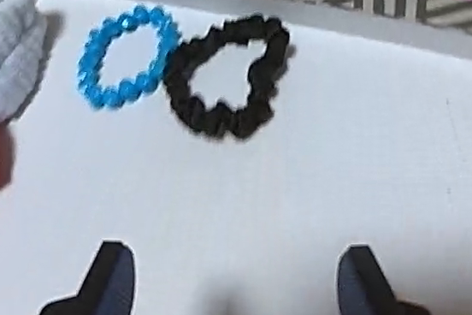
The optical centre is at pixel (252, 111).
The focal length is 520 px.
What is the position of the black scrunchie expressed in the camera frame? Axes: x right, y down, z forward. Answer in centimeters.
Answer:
(-0.7, 0.0, 23.0)
